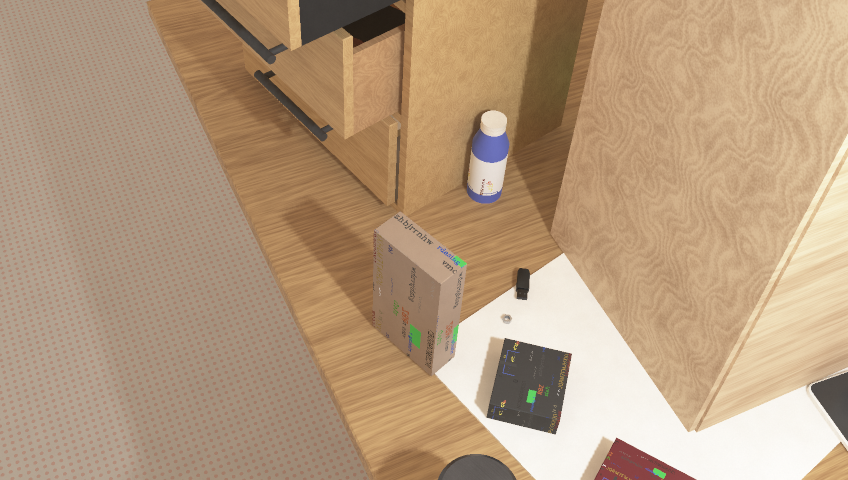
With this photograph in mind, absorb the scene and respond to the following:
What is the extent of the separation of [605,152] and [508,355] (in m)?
0.23

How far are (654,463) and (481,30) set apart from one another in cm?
48.2

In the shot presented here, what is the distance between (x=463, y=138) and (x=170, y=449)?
1091 millimetres

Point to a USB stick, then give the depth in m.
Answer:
(522, 283), 1.119 m

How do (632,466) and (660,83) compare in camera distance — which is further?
(632,466)

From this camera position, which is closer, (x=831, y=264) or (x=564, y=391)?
(x=831, y=264)

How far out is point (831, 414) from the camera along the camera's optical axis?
1.03 meters

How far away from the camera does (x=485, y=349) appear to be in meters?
1.07

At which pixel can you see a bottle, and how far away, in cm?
(488, 158), 114.9 cm

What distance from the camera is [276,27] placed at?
35.41 inches

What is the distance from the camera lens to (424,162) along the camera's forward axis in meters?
1.14

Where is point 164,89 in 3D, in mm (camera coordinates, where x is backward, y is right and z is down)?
(-2597, -691, -401)

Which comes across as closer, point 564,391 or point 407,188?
point 564,391

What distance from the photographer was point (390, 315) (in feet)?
3.40

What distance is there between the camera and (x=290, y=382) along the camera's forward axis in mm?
2046

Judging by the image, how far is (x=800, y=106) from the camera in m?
0.72

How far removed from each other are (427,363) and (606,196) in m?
0.26

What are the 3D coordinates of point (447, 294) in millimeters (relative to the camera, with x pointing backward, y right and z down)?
(-944, 23, 53)

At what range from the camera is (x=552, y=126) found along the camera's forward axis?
1.29 metres
